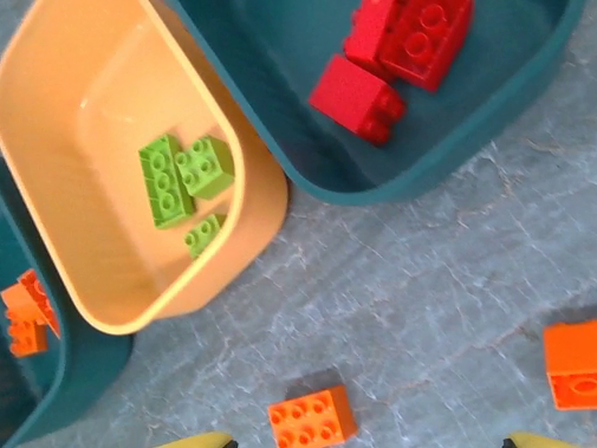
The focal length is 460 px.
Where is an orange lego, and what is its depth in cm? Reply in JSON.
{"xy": [583, 365], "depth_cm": 21.0}
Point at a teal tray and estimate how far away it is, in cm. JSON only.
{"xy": [271, 47], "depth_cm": 31.3}
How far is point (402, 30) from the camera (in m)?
0.251
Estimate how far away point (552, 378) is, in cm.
21.9
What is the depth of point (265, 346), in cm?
31.9
